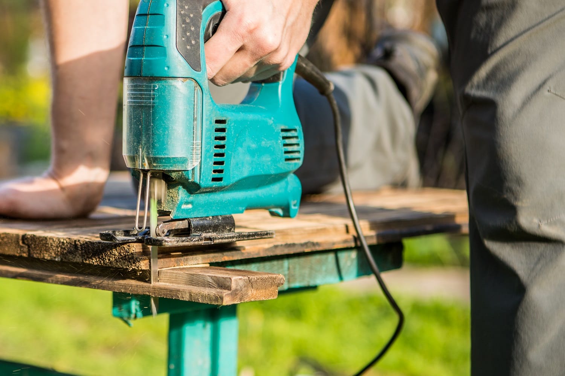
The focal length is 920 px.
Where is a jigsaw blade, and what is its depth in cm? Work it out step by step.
Pixel: (152, 232)
Endpoints: (153, 316), (154, 177)
Size in the image = √((154 − 153)² + (316 − 177)²) = 139 px
True size ≈ 9.0 cm
Depth = focal length × true size ÷ size in the image = 920 × 9.0 ÷ 139 = 59.6 cm
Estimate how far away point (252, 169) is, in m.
0.648
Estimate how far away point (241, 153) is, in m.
0.638
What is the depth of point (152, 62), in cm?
58.6
